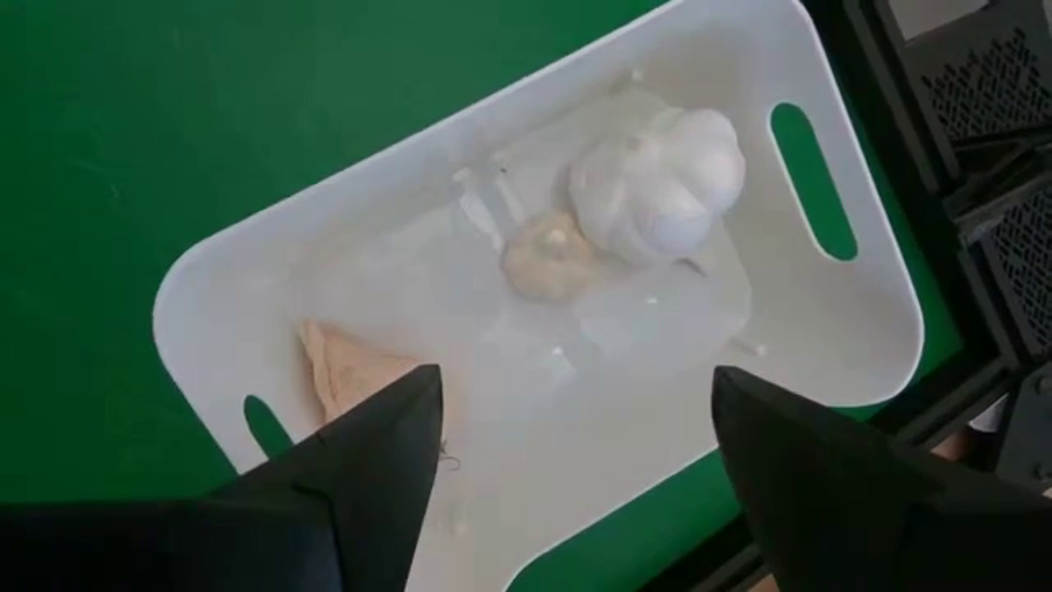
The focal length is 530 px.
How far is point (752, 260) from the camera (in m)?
0.22
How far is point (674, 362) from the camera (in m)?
0.24
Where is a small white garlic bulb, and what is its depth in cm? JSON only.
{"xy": [659, 178], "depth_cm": 17.7}
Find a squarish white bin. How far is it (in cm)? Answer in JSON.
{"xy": [370, 255], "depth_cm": 21.0}
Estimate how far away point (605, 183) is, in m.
0.19
